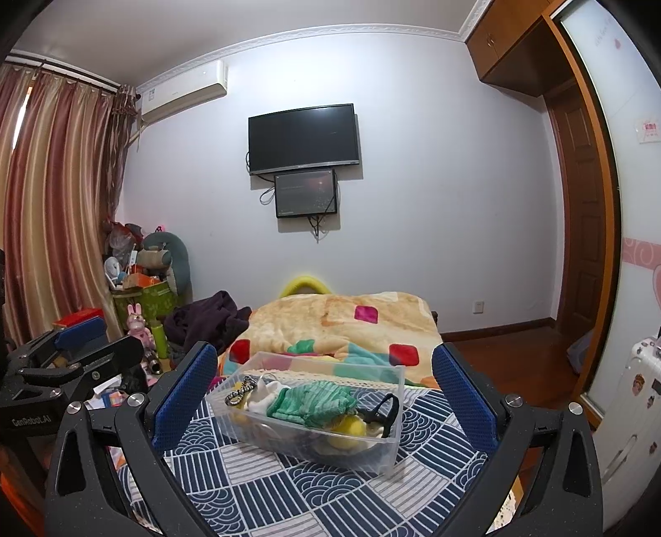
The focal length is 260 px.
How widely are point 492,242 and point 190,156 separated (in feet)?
7.655

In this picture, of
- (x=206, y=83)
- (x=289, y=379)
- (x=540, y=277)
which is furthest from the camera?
(x=540, y=277)

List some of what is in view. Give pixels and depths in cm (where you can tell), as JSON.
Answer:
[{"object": "green knitted cloth", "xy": [313, 402], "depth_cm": 25.7}, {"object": "white suitcase", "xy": [634, 414]}, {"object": "black strap", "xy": [386, 408]}, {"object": "clear plastic bin", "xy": [384, 452]}]

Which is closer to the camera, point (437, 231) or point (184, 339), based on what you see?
point (184, 339)

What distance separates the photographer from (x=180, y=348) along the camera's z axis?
2.893ft

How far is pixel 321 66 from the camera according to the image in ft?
4.793

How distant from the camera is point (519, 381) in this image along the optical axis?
1.125 metres

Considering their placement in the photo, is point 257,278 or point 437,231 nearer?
point 437,231

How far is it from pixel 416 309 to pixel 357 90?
1.511 m

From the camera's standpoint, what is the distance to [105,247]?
1.513m

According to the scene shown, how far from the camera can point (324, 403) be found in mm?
251

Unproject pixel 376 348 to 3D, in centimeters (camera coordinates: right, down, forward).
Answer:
(12.9, 22.5, 69.4)

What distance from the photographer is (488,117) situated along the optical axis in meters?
1.424

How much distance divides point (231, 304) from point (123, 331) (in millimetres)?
1196

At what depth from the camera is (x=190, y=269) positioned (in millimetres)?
1775

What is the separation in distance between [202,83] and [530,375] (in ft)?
9.975

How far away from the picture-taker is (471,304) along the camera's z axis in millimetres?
1683

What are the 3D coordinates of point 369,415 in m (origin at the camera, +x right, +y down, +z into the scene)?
(0.051, 0.185, 0.285)
